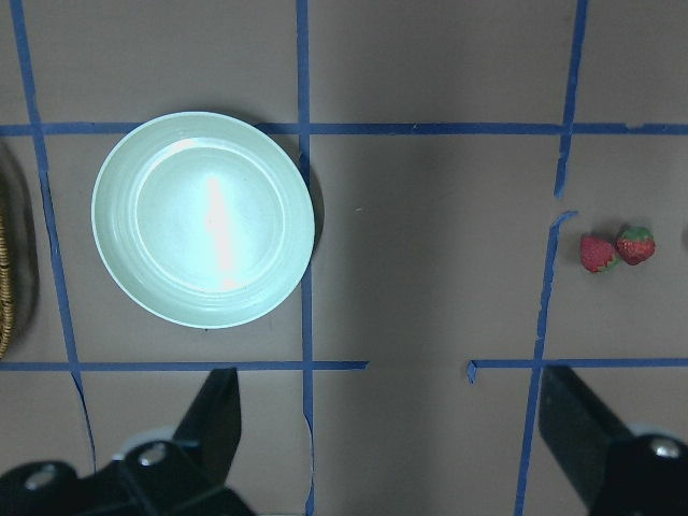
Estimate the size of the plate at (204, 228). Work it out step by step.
Physical span ≈ 19.6 cm
Edge pixels: (91, 219), (313, 219)
Span in the image = 313 − 91 = 222 px
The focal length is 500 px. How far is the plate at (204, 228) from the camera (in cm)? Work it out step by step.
Distance = focal length × physical span ÷ span in the image = 500 × 19.6 ÷ 222 = 44.1 cm
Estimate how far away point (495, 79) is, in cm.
44.4
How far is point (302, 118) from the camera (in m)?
0.45
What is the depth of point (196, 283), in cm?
48.3
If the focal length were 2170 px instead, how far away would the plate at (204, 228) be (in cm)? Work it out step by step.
Distance = focal length × physical span ÷ span in the image = 2170 × 19.6 ÷ 222 = 191.6 cm
